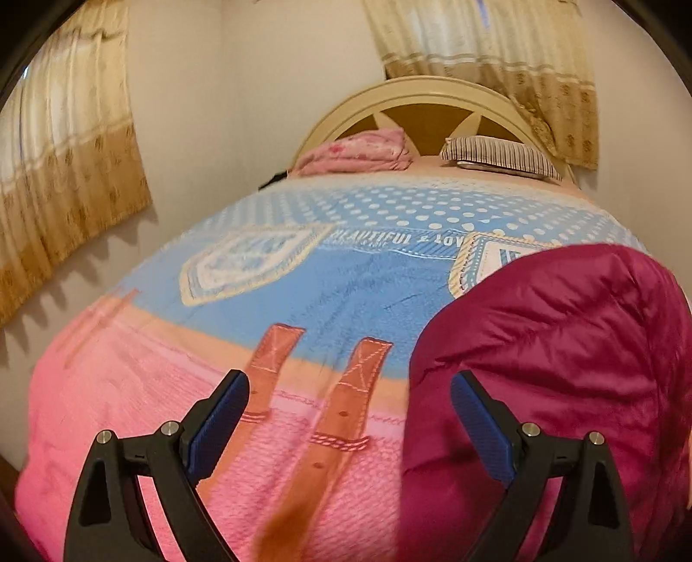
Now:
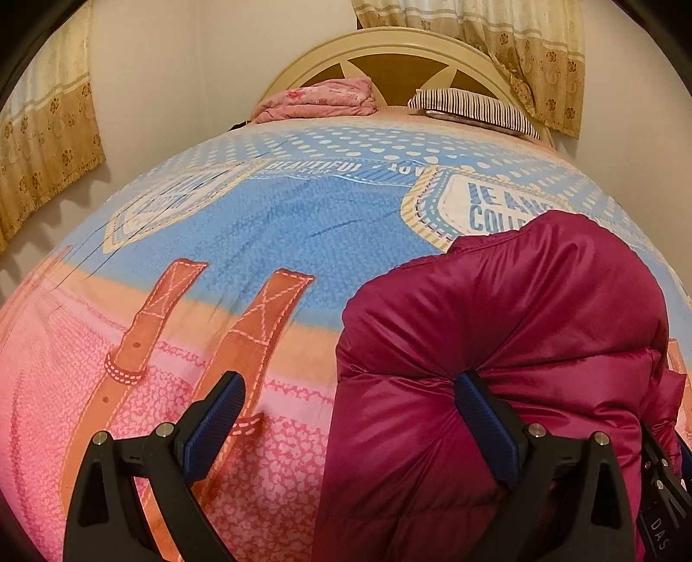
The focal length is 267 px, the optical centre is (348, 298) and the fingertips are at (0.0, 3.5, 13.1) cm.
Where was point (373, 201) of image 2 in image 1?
[427, 277]
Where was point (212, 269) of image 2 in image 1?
[309, 334]
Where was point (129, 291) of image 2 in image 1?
[230, 346]
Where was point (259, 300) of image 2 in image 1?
[356, 361]
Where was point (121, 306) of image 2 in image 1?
[225, 358]
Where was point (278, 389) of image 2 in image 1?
[378, 420]
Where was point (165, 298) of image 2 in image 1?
[272, 355]
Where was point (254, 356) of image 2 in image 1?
[358, 399]
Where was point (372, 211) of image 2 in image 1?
[428, 286]
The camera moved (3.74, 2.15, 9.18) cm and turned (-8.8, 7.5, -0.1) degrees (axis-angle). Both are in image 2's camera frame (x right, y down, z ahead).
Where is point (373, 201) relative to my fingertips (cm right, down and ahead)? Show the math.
In image 1: (427, 277)
Lens distortion: too large to triangulate
Estimated depth ≈ 30.1 cm
Right of the camera ≈ 3.0 cm
Down from the camera ≈ -11.5 cm
From the fingertips = (right, down, depth) - fingertips = (3.0, -11.5, 30.1) - (0.0, 3.5, 13.1) = (3.0, -15.0, 17.0) cm
Between the fingers? no
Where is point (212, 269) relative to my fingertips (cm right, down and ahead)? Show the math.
In image 1: (309, 334)
Lens distortion: too large to triangulate
Estimated depth ≈ 22.0 cm
Right of the camera ≈ -12.4 cm
Down from the camera ≈ -2.6 cm
From the fingertips = (right, down, depth) - fingertips = (-12.4, -2.6, 22.0) - (0.0, 3.5, 13.1) = (-12.4, -6.1, 8.9) cm
Between the fingers? no
